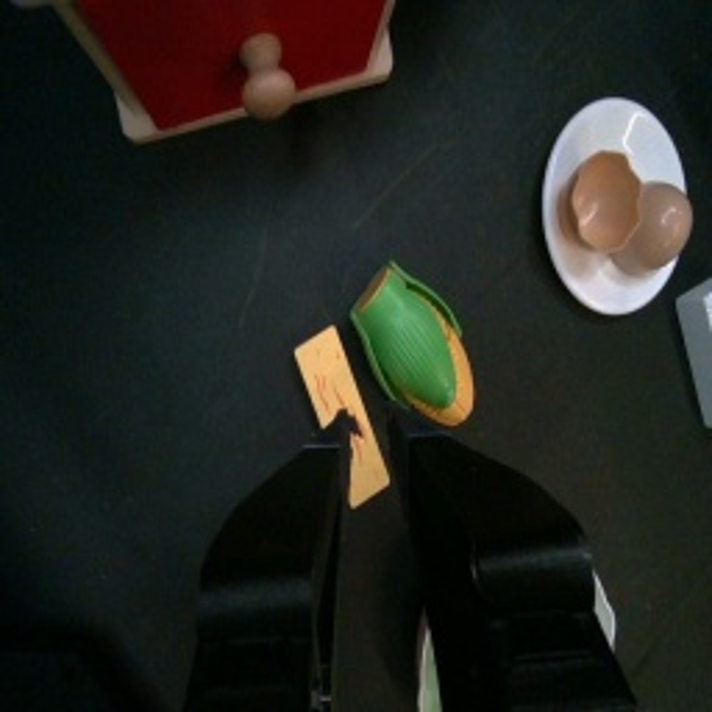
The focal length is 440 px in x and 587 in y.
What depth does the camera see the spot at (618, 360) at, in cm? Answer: Approx. 30.4 cm.
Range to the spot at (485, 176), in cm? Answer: Approx. 29.3 cm.
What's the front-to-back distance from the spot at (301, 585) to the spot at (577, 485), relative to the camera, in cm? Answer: Approx. 22.9 cm.
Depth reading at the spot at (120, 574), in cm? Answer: Approx. 26.2 cm.
